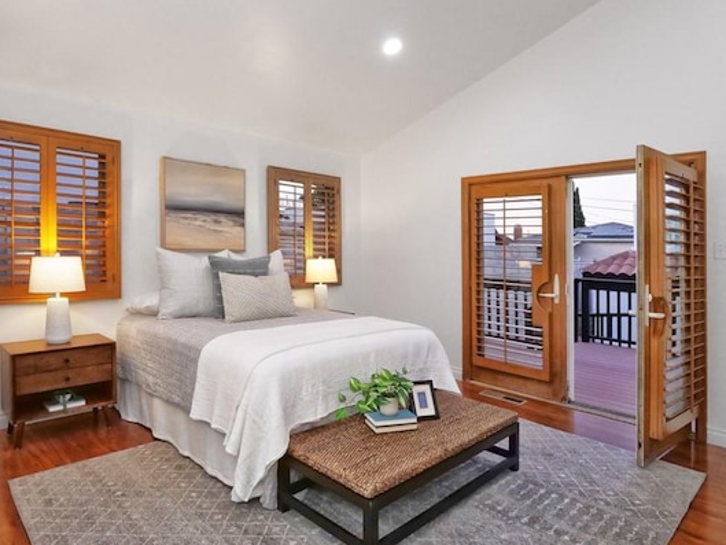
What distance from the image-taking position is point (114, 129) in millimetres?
3788

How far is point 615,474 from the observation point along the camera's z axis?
8.85 ft

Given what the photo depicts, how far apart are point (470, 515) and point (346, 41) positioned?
3.23 metres

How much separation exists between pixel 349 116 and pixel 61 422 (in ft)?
11.4

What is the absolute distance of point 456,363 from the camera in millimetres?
4746

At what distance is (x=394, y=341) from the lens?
295 centimetres

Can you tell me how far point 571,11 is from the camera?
12.1 ft

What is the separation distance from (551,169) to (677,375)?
1836mm

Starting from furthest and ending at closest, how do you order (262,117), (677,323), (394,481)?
1. (262,117)
2. (677,323)
3. (394,481)

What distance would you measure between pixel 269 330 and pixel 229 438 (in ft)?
2.39

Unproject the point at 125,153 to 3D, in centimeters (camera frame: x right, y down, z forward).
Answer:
(-188, -95, 386)

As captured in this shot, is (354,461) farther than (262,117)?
No

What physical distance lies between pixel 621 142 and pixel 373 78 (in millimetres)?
2053

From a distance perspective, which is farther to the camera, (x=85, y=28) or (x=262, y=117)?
(x=262, y=117)

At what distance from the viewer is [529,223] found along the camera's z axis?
414cm

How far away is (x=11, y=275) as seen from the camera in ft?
10.9

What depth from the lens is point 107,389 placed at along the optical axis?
348cm

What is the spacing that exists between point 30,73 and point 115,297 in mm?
1651

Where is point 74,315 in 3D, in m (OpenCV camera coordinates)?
(-2.14, 0.31, 3.66)

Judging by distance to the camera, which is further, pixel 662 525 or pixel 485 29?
pixel 485 29

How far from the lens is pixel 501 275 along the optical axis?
4344 millimetres

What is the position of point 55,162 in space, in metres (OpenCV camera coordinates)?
(-2.19, -0.79, 3.49)

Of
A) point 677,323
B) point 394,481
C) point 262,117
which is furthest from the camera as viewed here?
point 262,117
